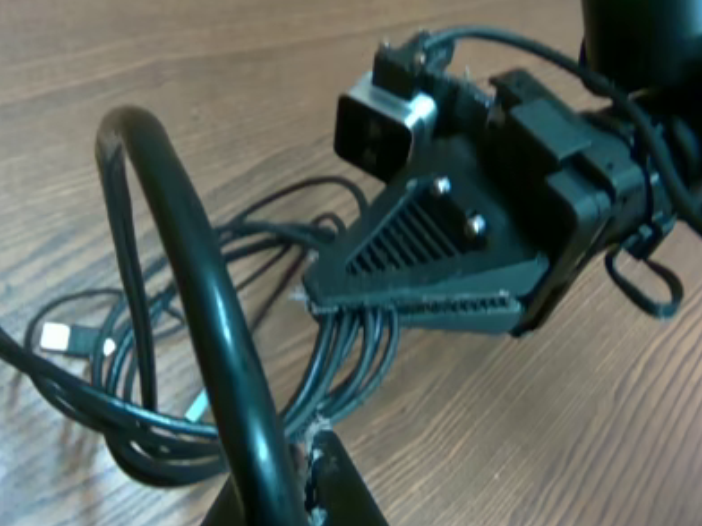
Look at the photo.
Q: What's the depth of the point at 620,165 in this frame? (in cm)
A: 19.0 centimeters
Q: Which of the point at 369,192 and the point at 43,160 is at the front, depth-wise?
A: The point at 43,160
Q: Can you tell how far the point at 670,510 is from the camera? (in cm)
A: 43.1 centimeters
